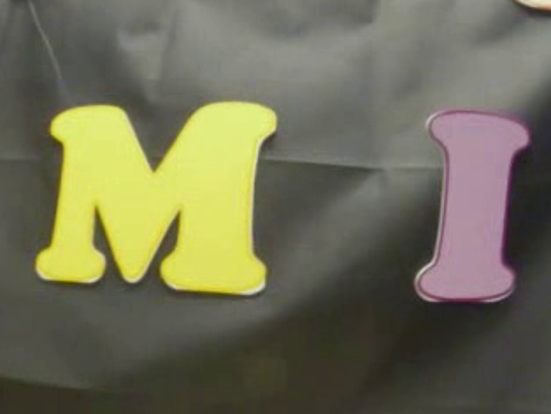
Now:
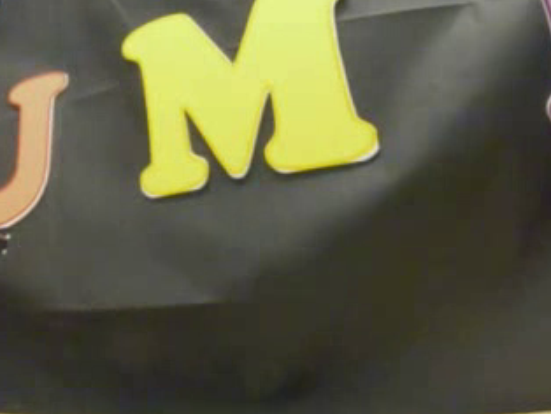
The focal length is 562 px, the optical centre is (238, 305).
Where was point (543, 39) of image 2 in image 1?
[431, 217]
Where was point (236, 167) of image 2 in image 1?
[130, 272]
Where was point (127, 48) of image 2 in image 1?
[55, 126]
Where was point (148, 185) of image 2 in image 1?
[43, 266]
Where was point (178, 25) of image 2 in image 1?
[111, 118]
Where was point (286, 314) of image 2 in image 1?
[147, 411]
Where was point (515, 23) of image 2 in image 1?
[412, 197]
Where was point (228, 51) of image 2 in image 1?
[152, 160]
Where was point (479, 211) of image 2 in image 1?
[334, 352]
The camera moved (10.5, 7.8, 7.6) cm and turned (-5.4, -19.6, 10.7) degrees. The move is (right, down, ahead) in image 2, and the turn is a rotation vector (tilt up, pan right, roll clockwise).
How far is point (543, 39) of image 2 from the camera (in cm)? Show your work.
In image 1: (431, 217)
Lens distortion: too large to triangulate
Depth by eye ≈ 51.2 cm
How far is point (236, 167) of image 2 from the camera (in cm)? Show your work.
In image 1: (130, 272)
Lens distortion: too large to triangulate
Depth by eye ≈ 70.8 cm
